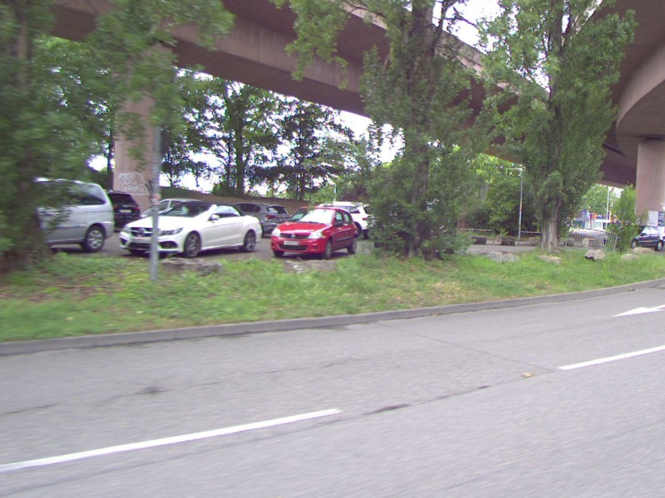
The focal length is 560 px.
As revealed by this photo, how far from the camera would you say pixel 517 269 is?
46.8 ft

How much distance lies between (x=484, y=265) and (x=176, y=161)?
27473 millimetres

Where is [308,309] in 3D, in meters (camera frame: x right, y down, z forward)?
(-0.35, 0.92, 8.94)

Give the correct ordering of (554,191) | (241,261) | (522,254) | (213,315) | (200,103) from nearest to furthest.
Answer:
(213,315) < (241,261) < (522,254) < (554,191) < (200,103)

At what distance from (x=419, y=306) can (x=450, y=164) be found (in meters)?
4.94

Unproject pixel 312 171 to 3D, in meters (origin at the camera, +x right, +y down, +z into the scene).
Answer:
(-1.34, -5.13, 38.76)

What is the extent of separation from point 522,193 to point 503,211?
1785 mm

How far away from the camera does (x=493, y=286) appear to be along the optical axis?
37.7 ft

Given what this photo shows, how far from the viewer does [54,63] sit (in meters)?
8.69

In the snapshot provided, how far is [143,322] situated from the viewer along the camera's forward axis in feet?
25.3

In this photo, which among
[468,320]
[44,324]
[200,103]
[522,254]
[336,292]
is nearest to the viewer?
[44,324]

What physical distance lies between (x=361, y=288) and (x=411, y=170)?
14.1 feet

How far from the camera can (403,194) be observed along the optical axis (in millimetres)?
13985

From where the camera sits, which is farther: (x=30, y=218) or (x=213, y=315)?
(x=30, y=218)

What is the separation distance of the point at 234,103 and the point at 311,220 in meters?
24.6

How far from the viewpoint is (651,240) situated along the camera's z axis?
103 ft

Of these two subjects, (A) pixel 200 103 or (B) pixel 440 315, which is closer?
(B) pixel 440 315

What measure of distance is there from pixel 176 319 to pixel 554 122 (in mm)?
16509

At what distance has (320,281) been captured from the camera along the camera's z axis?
10.9 m

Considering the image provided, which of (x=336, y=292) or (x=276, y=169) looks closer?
(x=336, y=292)

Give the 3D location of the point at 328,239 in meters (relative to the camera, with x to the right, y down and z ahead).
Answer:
(-0.09, -0.26, 15.36)

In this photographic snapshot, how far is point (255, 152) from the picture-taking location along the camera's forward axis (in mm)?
36844

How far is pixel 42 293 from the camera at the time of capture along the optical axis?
8638mm
